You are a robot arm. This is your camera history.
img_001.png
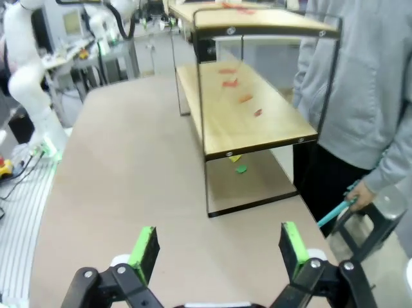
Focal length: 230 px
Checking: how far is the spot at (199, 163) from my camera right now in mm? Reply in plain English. Maybe 569 millimetres.
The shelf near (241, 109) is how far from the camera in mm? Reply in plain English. I'd estimate 439 millimetres.
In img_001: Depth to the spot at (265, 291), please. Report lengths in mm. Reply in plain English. That's 330 millimetres.
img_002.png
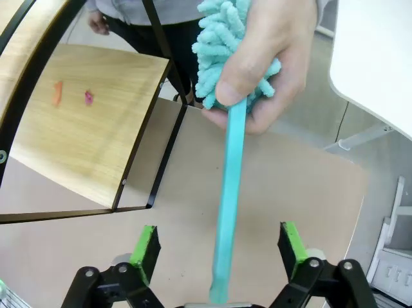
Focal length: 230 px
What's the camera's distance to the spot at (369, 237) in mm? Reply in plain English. Roughly 1190 millimetres.
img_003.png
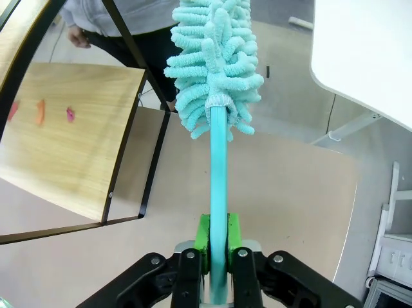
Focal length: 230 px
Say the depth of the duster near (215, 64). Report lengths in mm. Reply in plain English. That's 134 millimetres.
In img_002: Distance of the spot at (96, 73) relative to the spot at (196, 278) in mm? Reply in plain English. Roughly 381 millimetres.
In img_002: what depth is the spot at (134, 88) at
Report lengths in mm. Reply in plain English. Around 274 millimetres.
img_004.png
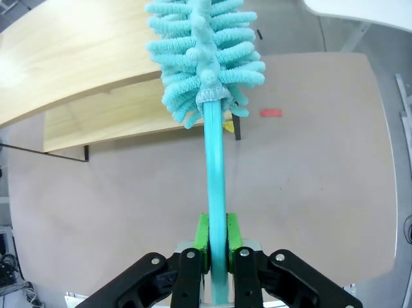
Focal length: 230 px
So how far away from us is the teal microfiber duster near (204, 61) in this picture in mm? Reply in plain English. The camera is 122 millimetres from the teal microfiber duster near (204, 61).
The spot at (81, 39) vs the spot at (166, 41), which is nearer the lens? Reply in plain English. The spot at (166, 41), I think.
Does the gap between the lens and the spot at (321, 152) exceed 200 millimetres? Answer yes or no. Yes.
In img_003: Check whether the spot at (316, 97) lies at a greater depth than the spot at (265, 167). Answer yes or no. Yes.
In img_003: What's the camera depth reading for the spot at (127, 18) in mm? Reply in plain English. About 404 millimetres from the camera.
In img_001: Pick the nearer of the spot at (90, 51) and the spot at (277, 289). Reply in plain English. The spot at (277, 289).
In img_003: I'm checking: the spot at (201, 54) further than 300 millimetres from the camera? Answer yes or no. No.
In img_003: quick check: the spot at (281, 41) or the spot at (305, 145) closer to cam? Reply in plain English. The nearer one is the spot at (305, 145).
